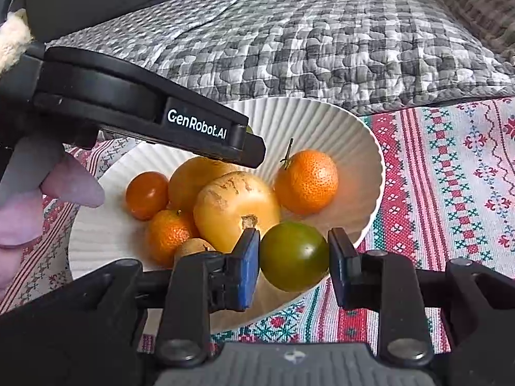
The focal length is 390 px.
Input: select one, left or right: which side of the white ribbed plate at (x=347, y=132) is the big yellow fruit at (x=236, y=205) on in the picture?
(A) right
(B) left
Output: B
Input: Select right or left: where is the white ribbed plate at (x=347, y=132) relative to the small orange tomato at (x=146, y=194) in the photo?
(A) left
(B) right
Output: B
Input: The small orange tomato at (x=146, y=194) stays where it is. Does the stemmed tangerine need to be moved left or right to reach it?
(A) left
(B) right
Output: A
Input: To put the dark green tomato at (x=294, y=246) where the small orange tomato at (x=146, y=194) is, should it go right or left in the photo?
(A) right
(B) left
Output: B
